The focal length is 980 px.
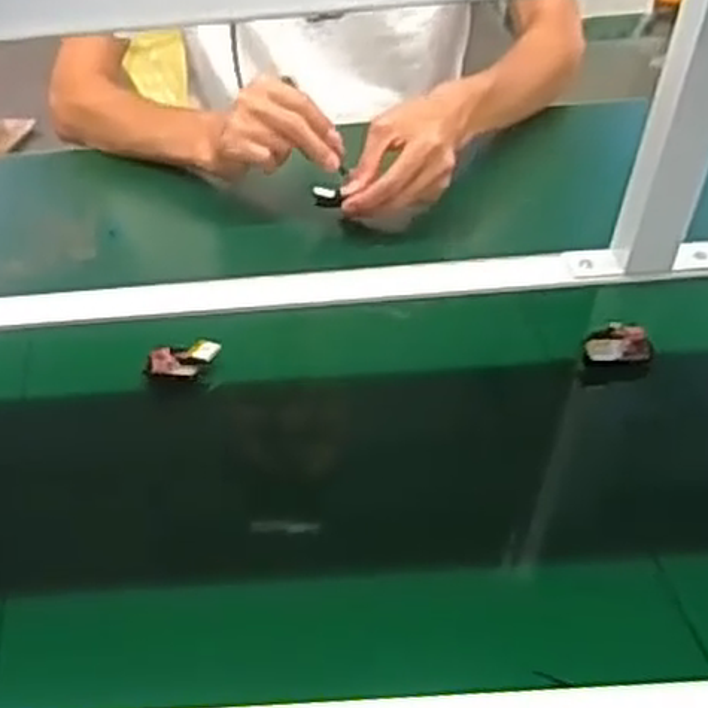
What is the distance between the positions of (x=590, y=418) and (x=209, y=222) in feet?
1.337

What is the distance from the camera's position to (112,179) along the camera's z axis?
105.8 cm

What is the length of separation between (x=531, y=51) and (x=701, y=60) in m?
0.277

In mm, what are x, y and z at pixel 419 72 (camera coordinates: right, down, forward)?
(57, -288, 1151)

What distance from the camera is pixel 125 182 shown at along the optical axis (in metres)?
1.054

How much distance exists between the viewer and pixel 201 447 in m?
1.312

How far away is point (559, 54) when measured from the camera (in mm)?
1079

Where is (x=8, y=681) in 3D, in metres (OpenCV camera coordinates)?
(-0.212, 0.201, 0.556)

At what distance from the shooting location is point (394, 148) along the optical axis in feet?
2.968

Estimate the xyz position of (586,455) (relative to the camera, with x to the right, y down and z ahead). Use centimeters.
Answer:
(20.7, 9.9, 96.3)

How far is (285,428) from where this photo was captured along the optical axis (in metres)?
1.299

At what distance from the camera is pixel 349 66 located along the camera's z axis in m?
1.131

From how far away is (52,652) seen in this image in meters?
0.590

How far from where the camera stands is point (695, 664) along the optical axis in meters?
0.591
